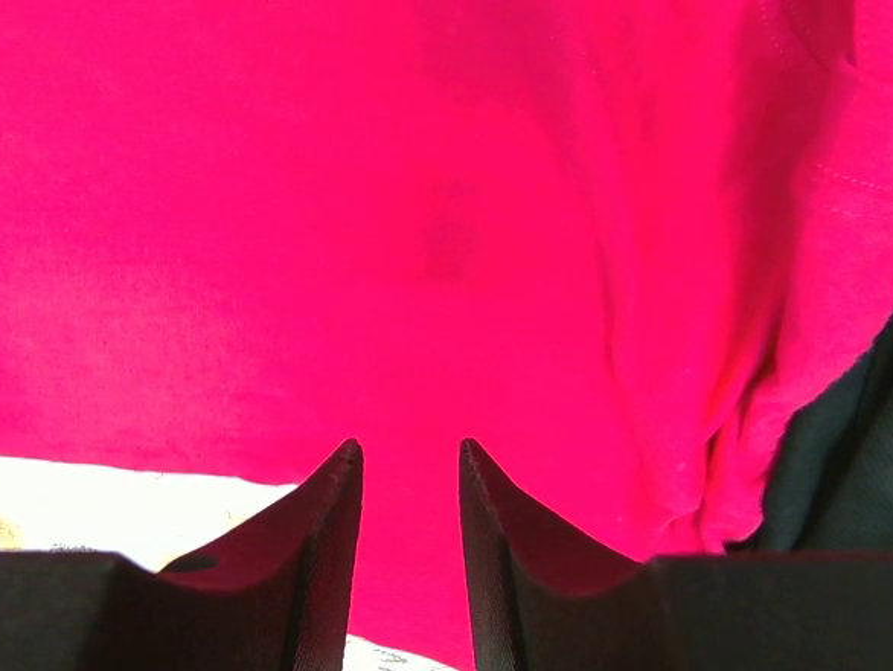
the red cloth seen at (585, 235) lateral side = Right
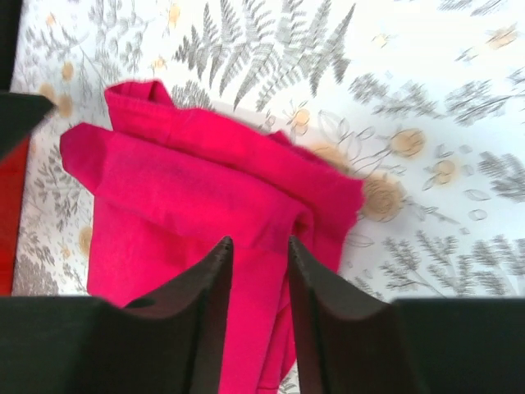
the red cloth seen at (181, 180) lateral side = Left
